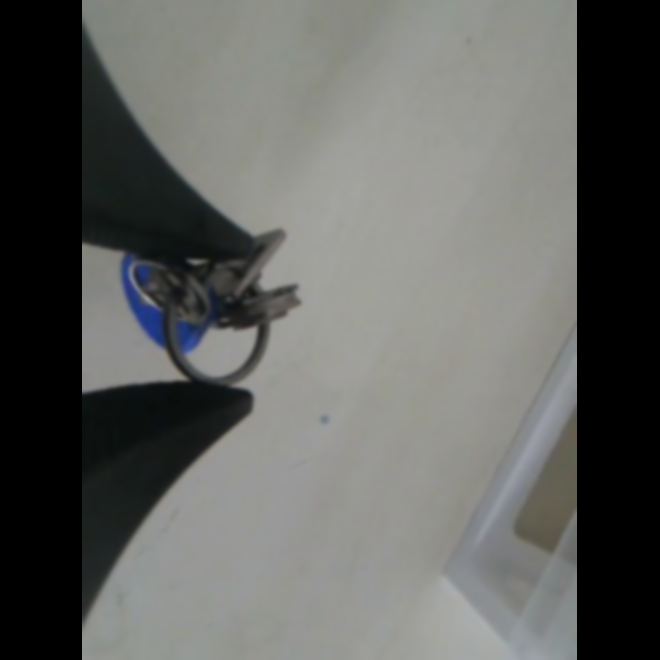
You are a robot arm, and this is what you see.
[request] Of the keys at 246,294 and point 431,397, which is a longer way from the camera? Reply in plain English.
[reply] Probably point 431,397.
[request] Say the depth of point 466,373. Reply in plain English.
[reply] I'd estimate 29.7 centimetres.
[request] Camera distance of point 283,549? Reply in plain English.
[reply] Looks like 26.5 centimetres.
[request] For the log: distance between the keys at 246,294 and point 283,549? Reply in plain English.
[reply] I get 19.5 centimetres.
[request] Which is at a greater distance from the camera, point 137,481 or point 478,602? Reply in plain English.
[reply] That would be point 478,602.
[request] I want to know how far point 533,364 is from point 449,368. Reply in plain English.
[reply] I get 6.2 centimetres.
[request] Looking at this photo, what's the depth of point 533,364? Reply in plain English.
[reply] Roughly 31.7 centimetres.
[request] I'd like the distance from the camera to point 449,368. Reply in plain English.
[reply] It's roughly 29.1 centimetres from the lens.
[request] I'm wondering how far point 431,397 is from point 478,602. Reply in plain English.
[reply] Estimated: 11.2 centimetres.
